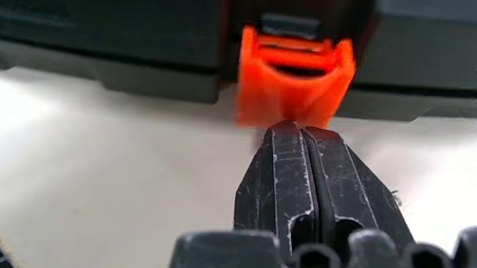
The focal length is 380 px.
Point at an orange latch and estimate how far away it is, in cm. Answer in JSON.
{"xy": [294, 79], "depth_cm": 8.4}
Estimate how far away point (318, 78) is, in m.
0.085
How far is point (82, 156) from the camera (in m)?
0.109
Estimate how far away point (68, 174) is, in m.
0.107
